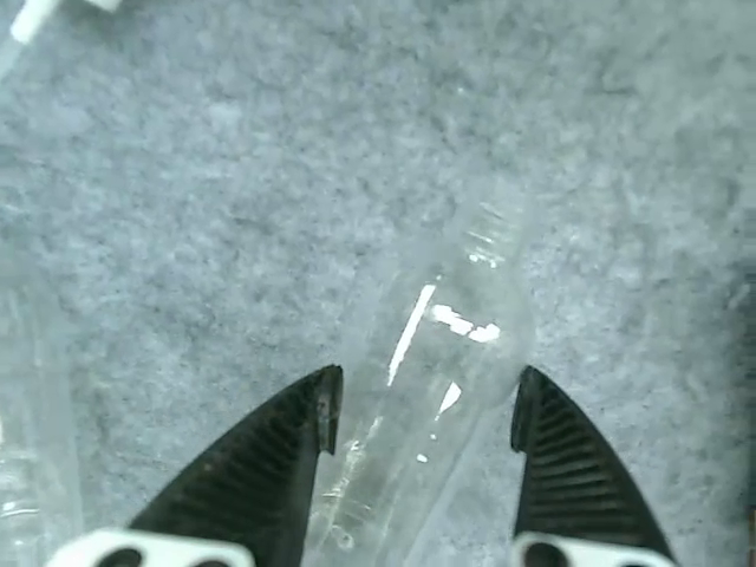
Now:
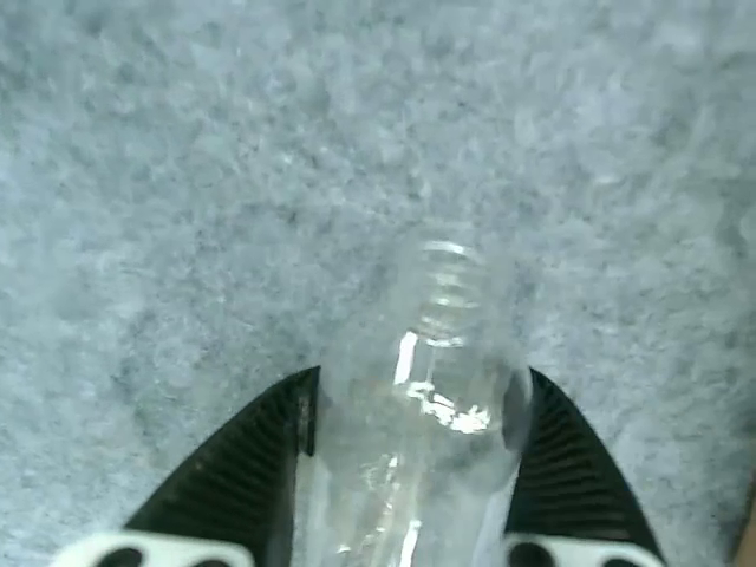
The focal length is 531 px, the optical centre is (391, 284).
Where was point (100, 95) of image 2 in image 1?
[255, 335]
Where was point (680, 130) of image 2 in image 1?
[639, 324]
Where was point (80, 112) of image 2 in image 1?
[240, 346]
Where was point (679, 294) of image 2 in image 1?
[662, 428]
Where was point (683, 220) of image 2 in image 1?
[653, 378]
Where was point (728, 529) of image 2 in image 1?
out of view
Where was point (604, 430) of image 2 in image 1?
hidden
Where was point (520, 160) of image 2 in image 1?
[535, 350]
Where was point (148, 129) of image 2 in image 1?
[285, 352]
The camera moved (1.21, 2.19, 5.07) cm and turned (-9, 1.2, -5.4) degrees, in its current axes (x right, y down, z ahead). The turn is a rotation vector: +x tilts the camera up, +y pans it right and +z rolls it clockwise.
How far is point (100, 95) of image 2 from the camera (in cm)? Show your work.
Match in image 1: (255, 335)
Lens distortion: small
Without the rotation = (255, 335) rotated by (9, -1.2, 5.4) degrees = (243, 238)
Parallax in x = 243 - 100 = 143 px
Pixels from centre = 243 - 391 = -148 px
Depth = (focal length * move right - pixels from centre * move ahead) / parallax = (531 * 1.21 - (-148) * 5.07) / 143 = (642.51 - (-750.36)) / 143 = 1392.87 / 143 = 9.7 cm
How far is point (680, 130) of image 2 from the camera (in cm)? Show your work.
Match in image 1: (639, 324)
Lens distortion: small
Without the rotation = (639, 324) rotated by (9, -1.2, 5.4) degrees = (624, 263)
Parallax in y = 263 - 130 = 133 px
Pixels from centre = 263 - 284 = -21 px
Depth = (focal length * move down - pixels from centre * move ahead) / parallax = (531 * 2.19 - (-21) * 5.07) / 133 = (1162.89 - (-106.47)) / 133 = 1269.36 / 133 = 9.5 cm
